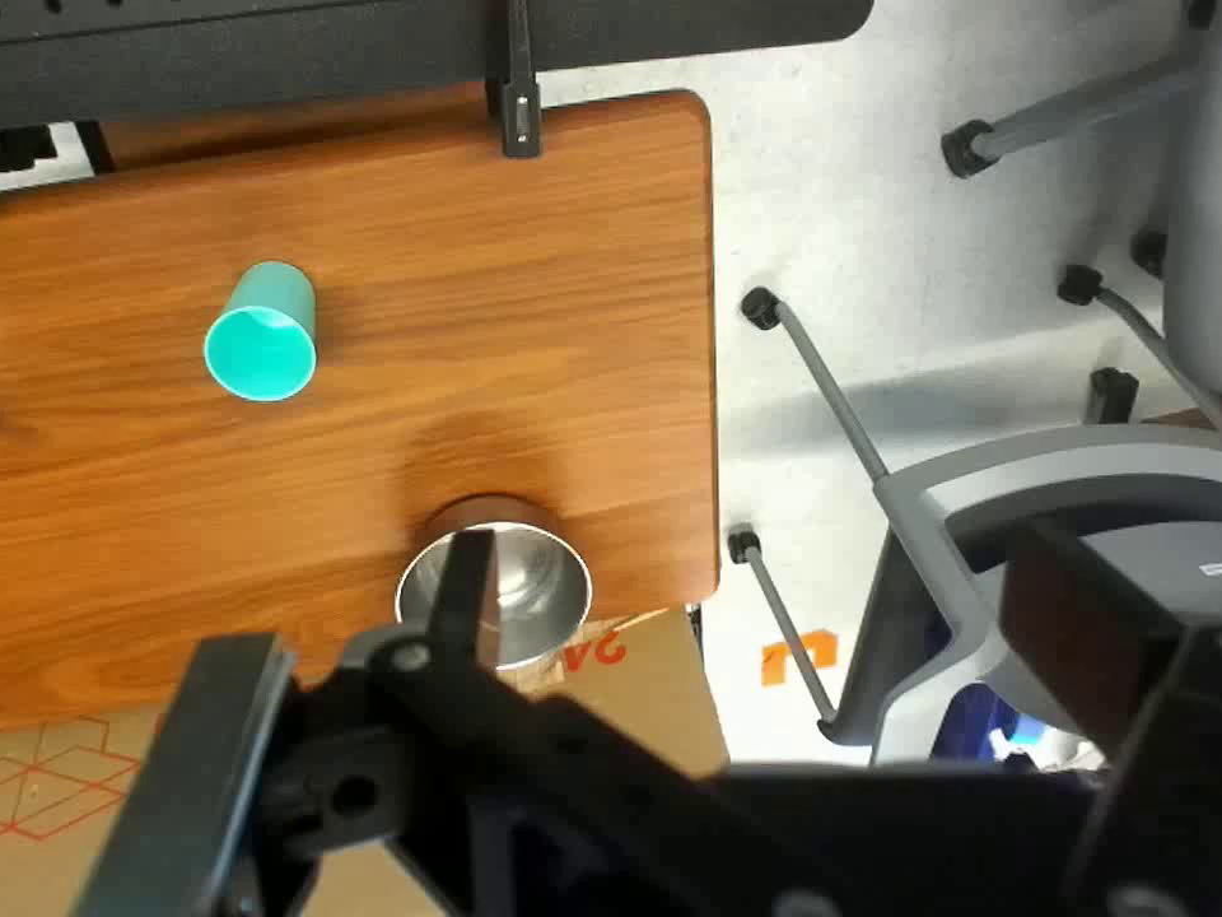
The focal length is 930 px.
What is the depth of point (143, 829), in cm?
8.6
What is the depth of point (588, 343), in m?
0.521
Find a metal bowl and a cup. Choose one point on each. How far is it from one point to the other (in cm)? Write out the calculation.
Metal bowl: pixel (544, 591), depth ≈ 60.6 cm
Cup: pixel (266, 334), depth ≈ 42.1 cm
Offset in the image plane ≈ 18.3 cm
Depth offset = 60.6 - 42.1 = 18.5 cm
Straight-line distance = √(offset in the image plane² + depth offset²) = √(18.3² + 18.5²) = 26.0 cm
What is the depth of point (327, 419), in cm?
52.5
